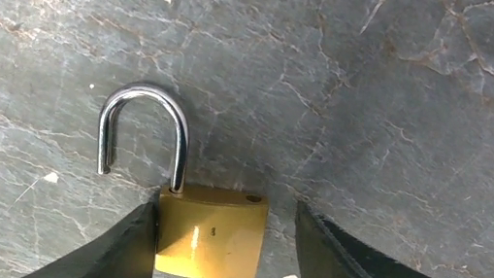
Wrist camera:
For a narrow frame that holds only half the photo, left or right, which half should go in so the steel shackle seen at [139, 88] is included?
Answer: Left.
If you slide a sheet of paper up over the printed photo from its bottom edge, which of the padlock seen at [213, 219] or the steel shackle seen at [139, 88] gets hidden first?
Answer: The padlock.
